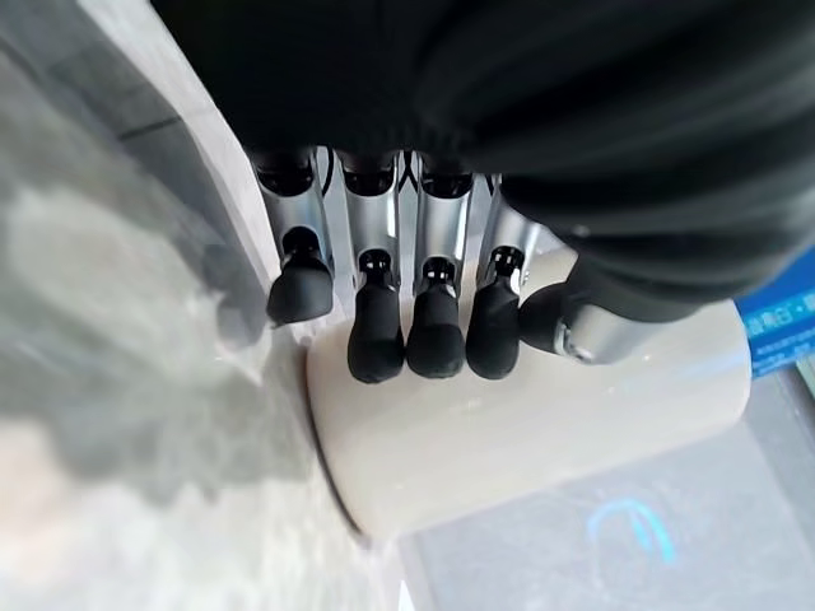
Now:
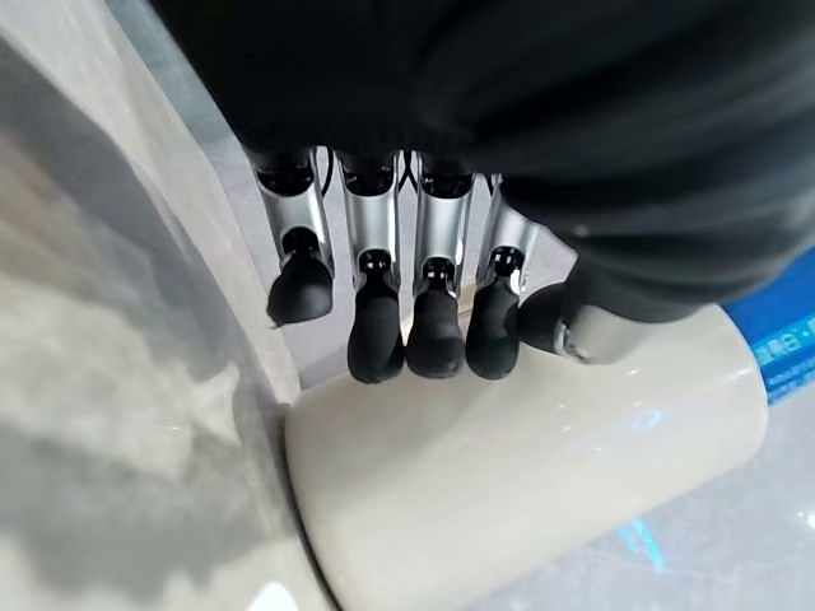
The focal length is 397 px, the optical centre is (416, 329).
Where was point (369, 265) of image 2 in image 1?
on the gripper
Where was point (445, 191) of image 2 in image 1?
on the gripper
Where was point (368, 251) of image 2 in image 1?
on the gripper
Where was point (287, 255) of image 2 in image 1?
on the gripper
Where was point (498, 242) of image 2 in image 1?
on the gripper
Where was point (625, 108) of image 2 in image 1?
on the gripper
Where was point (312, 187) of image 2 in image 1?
on the gripper
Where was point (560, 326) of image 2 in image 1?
on the gripper
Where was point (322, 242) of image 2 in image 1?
on the gripper
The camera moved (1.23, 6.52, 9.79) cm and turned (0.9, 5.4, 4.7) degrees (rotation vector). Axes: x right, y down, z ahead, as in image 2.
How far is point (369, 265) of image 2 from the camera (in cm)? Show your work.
Match in image 1: it moves with the camera, so can't triangulate
Depth: about 14.3 cm
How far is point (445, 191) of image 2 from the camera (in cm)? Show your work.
Match in image 1: it moves with the camera, so can't triangulate
Depth: about 12.3 cm
